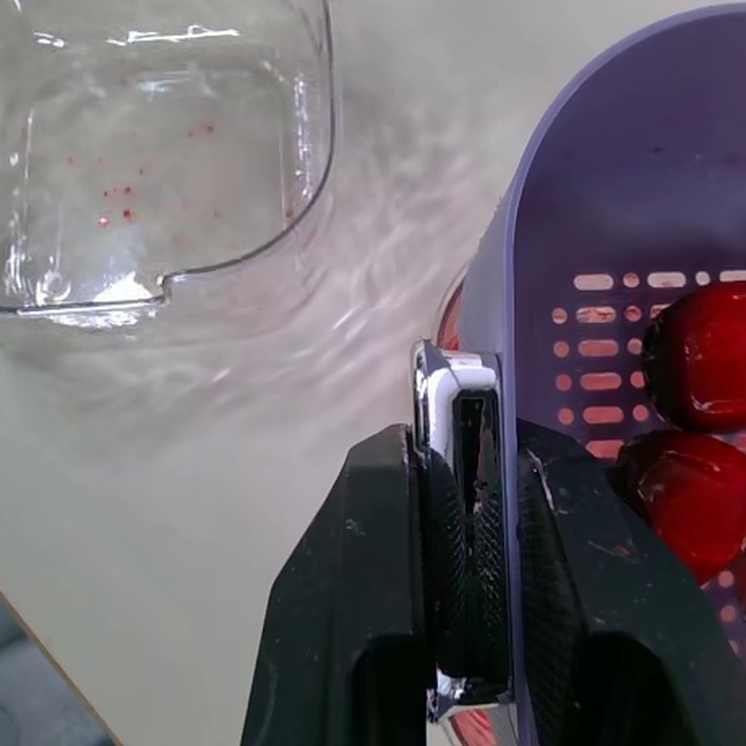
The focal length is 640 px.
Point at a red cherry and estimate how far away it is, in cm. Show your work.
Location: (719, 352)
Endpoints: (707, 287), (735, 429)
Size in the image = √((735 − 707)² + (429 − 287)²) = 145 px
True size ≈ 2.8 cm
Distance = focal length × true size / size in the image = 640 × 2.8 / 145 = 12.4 cm
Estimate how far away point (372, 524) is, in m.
0.068
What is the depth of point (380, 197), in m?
0.256
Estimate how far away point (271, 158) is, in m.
0.263
